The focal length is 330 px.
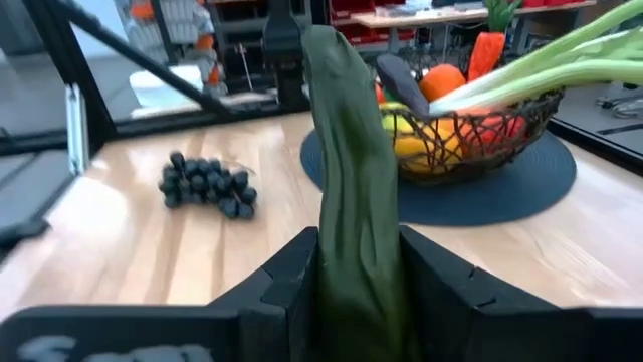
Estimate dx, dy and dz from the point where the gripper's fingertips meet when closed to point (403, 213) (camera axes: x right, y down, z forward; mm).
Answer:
(77, 15, 243)

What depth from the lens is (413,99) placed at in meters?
0.437

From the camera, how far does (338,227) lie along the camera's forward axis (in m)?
0.090

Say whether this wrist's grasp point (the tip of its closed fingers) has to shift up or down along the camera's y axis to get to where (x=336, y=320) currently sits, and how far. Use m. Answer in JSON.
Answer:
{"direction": "down", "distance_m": 0.019}

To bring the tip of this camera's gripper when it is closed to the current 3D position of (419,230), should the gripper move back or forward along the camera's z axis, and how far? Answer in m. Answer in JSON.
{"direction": "forward", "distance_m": 0.223}

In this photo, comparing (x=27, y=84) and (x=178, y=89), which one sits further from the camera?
(x=27, y=84)

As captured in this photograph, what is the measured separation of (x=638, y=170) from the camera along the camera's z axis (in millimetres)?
384

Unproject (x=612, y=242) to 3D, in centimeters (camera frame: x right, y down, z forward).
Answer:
(26.9, 5.6, 29.8)

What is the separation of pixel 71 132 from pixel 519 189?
65.2 cm

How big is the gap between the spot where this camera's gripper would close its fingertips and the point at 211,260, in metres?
0.247

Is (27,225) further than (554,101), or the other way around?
(27,225)

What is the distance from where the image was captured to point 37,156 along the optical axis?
0.563 m

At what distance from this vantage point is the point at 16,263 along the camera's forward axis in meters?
0.334

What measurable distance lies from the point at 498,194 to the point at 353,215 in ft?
1.102

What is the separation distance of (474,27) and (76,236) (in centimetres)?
306.4

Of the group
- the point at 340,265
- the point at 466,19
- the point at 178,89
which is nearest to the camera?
the point at 340,265

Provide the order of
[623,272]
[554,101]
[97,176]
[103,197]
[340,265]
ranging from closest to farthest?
[340,265] < [623,272] < [554,101] < [103,197] < [97,176]

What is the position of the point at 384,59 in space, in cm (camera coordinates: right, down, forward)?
(9.4, -18.5, 49.0)

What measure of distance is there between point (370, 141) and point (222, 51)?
3.770 meters

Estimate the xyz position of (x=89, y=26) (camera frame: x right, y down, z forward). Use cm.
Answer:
(-36.2, -24.2, 50.1)

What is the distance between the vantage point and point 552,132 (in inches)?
19.21

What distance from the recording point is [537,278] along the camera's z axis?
271 mm

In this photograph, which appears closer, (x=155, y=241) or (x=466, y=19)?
(x=155, y=241)

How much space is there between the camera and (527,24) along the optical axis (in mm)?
2729

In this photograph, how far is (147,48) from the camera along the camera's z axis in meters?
2.186

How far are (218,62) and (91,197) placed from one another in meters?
2.870

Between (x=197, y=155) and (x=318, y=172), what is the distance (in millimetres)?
214
